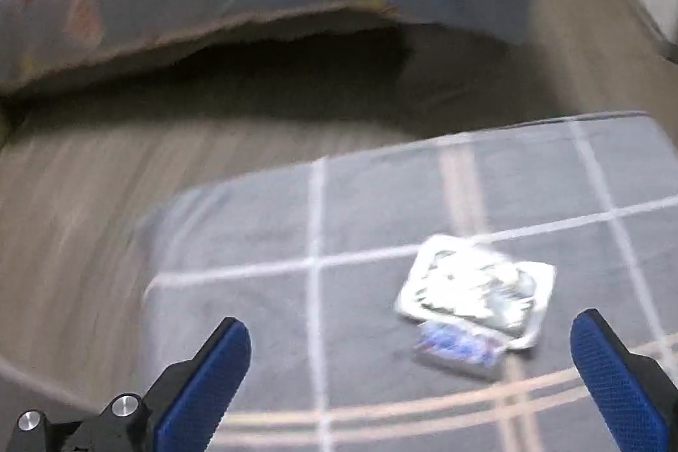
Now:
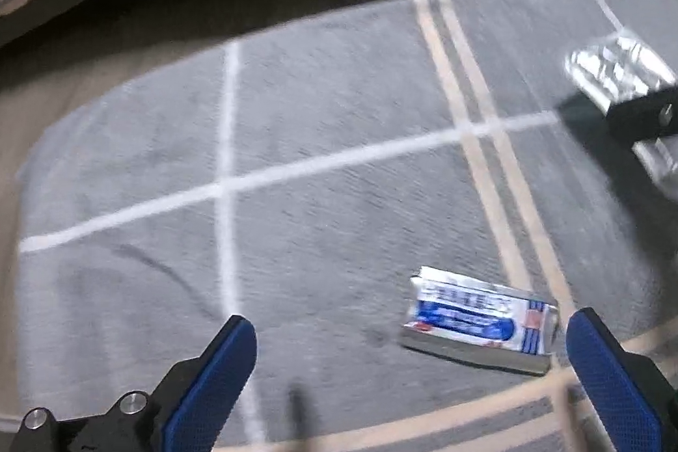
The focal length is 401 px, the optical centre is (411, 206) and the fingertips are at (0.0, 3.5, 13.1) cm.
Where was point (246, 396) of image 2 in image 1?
[318, 380]
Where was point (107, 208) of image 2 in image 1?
[227, 264]
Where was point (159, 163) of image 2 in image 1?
[266, 240]
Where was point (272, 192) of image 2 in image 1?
[343, 268]
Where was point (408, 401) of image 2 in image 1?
[413, 391]
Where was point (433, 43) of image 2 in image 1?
[452, 178]
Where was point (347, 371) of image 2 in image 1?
[379, 371]
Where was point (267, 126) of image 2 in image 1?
[342, 225]
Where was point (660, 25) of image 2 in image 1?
[629, 156]
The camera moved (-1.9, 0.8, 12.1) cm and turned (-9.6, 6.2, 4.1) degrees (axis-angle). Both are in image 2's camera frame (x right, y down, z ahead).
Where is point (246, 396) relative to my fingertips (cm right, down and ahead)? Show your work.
Match in image 1: (318, 380)
Lens distortion: significant, but it mostly cancels in the depth
With the camera's turn undone = (318, 380) rotated by (9.6, -6.2, -4.1) degrees = (288, 316)
Shift in y = 316 - 396 = -80 px
Pixels from centre = 316 - 206 = 110 px
Depth = (focal length · move down - pixels from centre · move ahead) / shift = (401 · 0.8 - 110 · 12.1) / (-80) = (320.8 - 1331) / (-80) = -1010.2 / (-80) = 12.6 cm
Right of the camera ≈ -6.0 cm
Down from the camera ≈ 7.0 cm
From the fingertips = (right, down, depth) - fingertips = (-6.0, 7.0, 12.6) - (0.0, 3.5, 13.1) = (-6.0, 3.5, -0.5) cm
Is that point where the fingertips would close? no
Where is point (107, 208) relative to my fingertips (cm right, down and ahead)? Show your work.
Match in image 1: (227, 264)
Lens distortion: too large to triangulate
Estimated depth ≈ 16.4 cm
Right of the camera ≈ -15.8 cm
Down from the camera ≈ 0.1 cm
From the fingertips = (right, down, depth) - fingertips = (-15.8, 0.1, 16.4) - (0.0, 3.5, 13.1) = (-15.8, -3.4, 3.3) cm
Is that point where the fingertips would close? no
